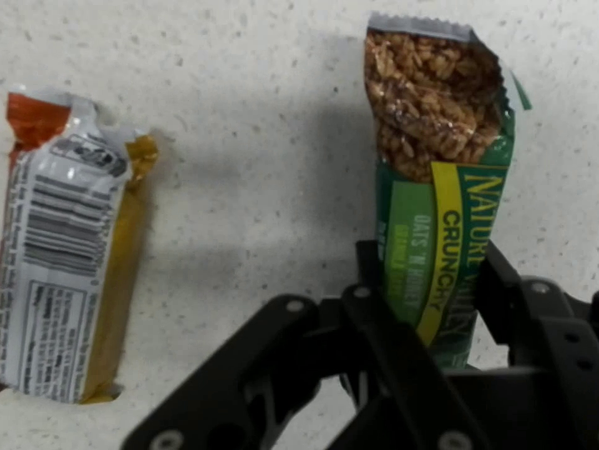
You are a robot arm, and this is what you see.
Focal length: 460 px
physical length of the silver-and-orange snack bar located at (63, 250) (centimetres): 11.6
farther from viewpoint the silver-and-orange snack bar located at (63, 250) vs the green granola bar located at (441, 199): silver-and-orange snack bar
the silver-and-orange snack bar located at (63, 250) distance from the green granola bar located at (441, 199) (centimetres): 12.5
